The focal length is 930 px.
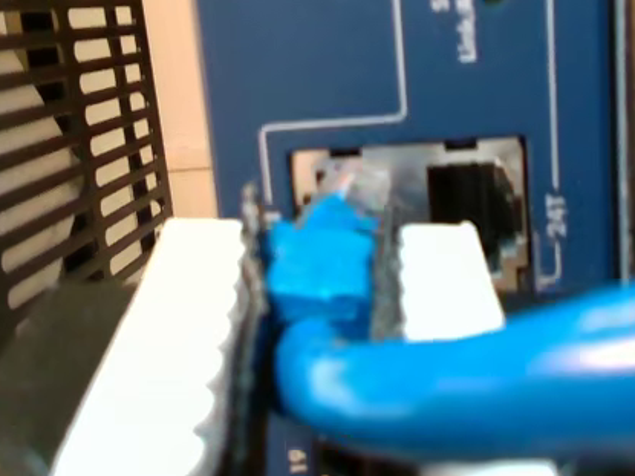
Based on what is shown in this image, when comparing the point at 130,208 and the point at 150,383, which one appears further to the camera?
the point at 130,208

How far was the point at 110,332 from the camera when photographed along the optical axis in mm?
83

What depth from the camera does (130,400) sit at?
0.07m

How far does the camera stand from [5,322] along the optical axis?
349 mm

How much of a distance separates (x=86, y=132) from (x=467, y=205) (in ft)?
1.15

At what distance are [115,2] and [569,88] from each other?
41.4 centimetres

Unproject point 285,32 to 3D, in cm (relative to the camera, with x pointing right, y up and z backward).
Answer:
(-0.3, 2.2, -10.0)

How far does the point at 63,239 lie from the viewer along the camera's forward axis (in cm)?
40.0

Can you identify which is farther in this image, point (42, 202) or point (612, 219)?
point (42, 202)

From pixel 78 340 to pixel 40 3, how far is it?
0.34 m

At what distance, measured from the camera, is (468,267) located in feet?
0.30

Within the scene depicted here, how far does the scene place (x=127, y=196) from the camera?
1.553 ft

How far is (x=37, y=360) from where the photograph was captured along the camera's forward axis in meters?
0.08

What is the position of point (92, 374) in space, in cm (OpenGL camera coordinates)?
(-1.8, -1.1, -7.7)

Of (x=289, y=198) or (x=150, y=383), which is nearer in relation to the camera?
(x=150, y=383)

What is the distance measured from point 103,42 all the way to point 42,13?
0.07 meters

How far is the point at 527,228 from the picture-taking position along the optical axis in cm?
10.2

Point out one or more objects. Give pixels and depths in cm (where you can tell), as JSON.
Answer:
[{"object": "cable", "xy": [582, 361]}, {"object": "port", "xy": [459, 201], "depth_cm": 10.2}, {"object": "blue switch panel", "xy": [305, 25], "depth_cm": 9.9}, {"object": "black vented panel", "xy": [45, 84], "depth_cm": 38.8}]
